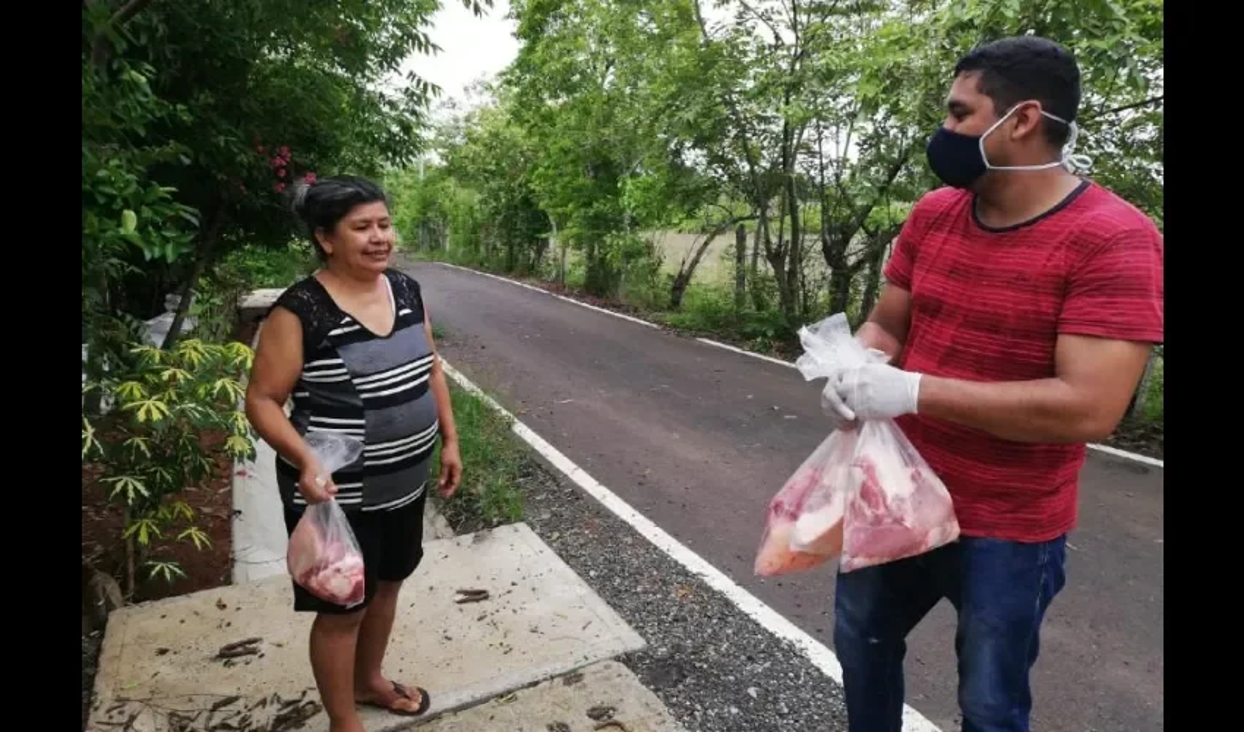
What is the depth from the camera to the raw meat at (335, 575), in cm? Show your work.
Opposite edges: (297, 581), (364, 581)
Physical span across the line of sight ≈ 17.6 cm
Span in the image = 364 - 297 = 67 px
Focal length ≈ 740 px
Distance = focal length * physical span / span in the image = 740 * 17.6 / 67 = 194.4 cm
